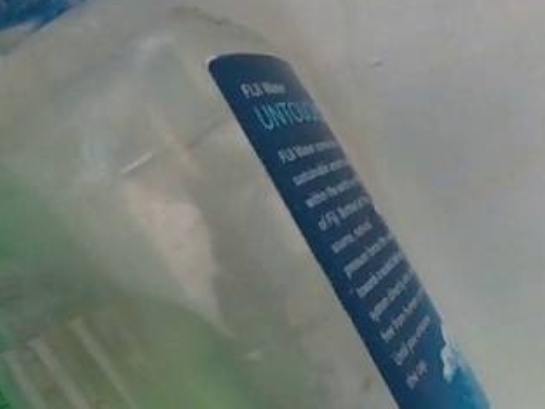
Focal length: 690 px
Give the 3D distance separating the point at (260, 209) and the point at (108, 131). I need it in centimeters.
around 2.2 centimeters
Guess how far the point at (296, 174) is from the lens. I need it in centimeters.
around 8.8 centimeters
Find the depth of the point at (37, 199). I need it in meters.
around 0.088 meters
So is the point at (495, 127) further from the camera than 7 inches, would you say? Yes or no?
no
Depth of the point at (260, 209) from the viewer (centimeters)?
around 8.5 centimeters
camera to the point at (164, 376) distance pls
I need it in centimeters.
around 8.3 centimeters
